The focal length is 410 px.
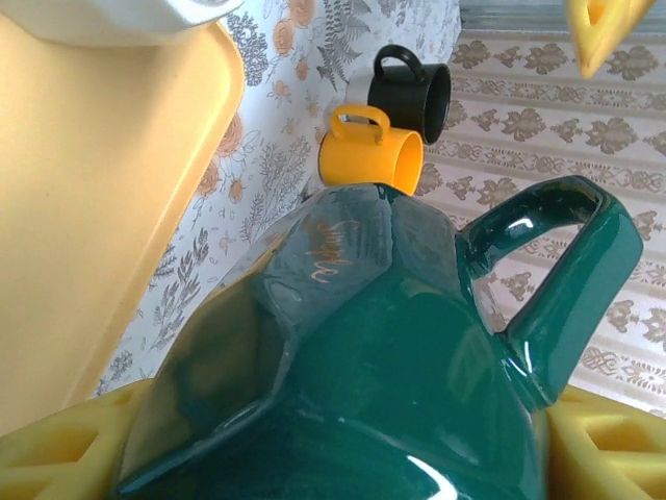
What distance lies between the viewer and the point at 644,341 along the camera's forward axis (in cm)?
54.4

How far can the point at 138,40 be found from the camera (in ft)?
0.577

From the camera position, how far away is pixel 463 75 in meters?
0.785

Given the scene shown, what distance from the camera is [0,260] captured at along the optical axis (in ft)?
0.710

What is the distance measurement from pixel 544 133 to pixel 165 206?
2.112 feet

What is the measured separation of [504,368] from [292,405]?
0.119 feet

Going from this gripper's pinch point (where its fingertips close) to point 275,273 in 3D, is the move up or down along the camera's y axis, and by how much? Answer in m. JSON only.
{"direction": "up", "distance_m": 0.031}

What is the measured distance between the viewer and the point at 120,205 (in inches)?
10.47

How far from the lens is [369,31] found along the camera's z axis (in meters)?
0.486

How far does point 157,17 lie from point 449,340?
162mm

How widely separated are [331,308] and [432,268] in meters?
0.026

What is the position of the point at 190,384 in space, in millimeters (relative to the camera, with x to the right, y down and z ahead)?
(-22, 20, 61)

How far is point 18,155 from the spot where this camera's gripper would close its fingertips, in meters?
0.221

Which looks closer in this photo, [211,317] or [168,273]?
[211,317]

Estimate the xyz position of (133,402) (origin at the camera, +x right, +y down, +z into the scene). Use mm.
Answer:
(-42, 31, 83)

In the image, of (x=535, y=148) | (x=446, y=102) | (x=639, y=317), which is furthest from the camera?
(x=535, y=148)

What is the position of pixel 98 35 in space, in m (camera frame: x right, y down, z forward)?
(-0.107, -0.096, 0.180)

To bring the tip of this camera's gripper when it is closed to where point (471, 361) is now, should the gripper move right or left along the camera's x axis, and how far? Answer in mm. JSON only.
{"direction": "right", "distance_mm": 19}

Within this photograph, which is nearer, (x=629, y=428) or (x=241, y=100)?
(x=629, y=428)

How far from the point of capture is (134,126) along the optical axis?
260mm

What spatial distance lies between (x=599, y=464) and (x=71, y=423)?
91 millimetres

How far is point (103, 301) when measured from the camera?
0.273m

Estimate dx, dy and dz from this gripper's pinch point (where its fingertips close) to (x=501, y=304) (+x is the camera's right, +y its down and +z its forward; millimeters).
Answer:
(253, 49, 531)

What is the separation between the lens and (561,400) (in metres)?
0.080

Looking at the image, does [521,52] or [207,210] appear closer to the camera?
[207,210]

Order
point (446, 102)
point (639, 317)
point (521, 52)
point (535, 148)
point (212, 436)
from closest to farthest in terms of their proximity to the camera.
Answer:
1. point (212, 436)
2. point (446, 102)
3. point (639, 317)
4. point (535, 148)
5. point (521, 52)

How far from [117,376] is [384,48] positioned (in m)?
0.384
